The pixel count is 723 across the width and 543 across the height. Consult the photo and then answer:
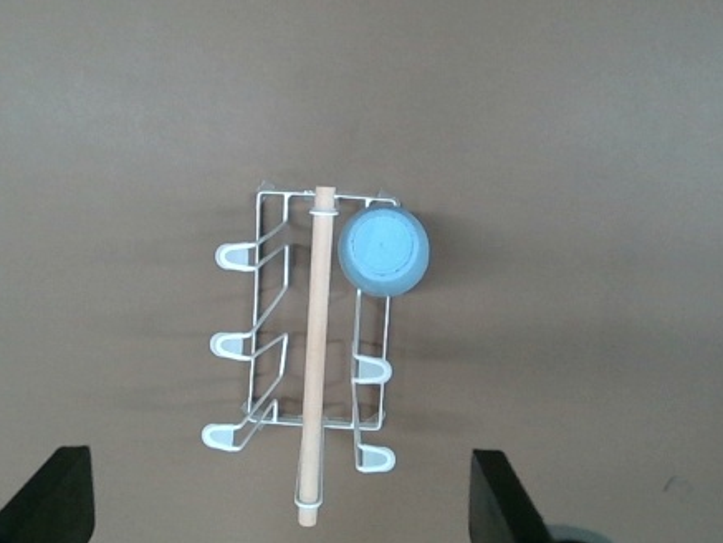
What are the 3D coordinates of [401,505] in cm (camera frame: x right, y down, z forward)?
(4.0, 24.0, 67.1)

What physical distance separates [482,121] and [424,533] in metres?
0.42

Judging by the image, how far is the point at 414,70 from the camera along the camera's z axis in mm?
603

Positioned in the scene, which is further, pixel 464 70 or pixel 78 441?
pixel 78 441

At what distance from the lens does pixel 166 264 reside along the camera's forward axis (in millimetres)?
625

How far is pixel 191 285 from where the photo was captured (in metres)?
0.63

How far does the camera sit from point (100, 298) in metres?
0.63

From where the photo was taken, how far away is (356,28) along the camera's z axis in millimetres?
595

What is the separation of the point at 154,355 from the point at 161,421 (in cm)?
7.0

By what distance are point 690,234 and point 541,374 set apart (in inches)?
7.76

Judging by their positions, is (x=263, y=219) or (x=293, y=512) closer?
(x=263, y=219)

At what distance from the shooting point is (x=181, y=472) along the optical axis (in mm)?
659

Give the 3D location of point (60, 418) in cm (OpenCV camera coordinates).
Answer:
(-31.0, 15.1, 64.6)

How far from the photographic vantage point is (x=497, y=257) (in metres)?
0.63

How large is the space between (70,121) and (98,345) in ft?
0.73

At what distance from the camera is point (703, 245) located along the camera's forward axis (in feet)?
2.09
